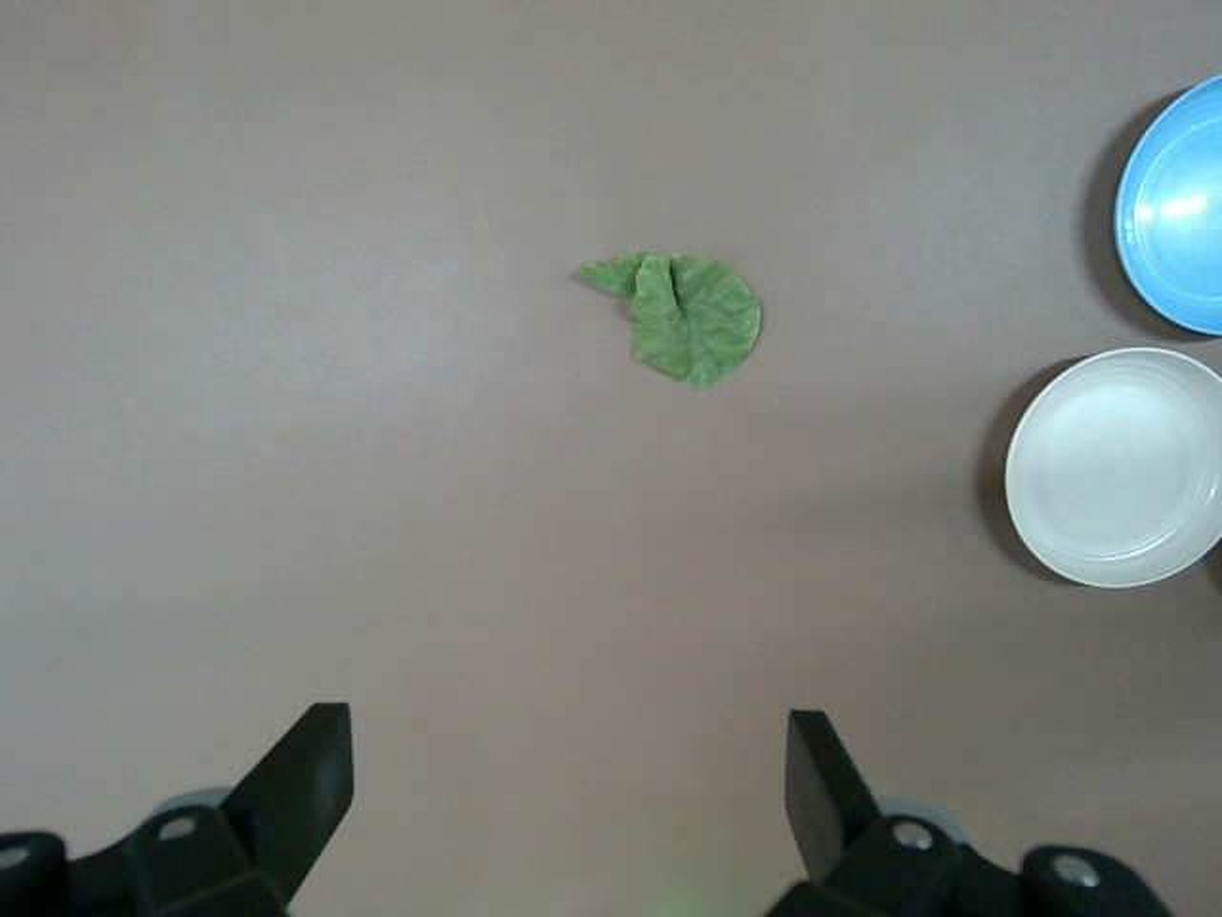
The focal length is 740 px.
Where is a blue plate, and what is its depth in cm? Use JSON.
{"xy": [1169, 201], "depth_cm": 57.8}
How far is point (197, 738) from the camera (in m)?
0.678
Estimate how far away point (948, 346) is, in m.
0.608
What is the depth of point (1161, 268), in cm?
58.5
